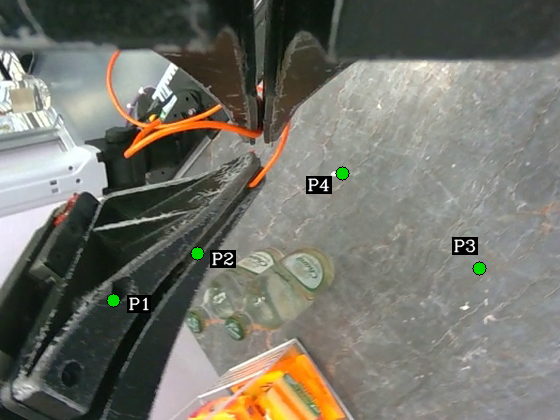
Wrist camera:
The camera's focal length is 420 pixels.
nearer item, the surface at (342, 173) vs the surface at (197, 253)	the surface at (197, 253)
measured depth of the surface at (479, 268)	442 millimetres
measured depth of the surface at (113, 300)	151 millimetres
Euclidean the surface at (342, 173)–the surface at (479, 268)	176 millimetres
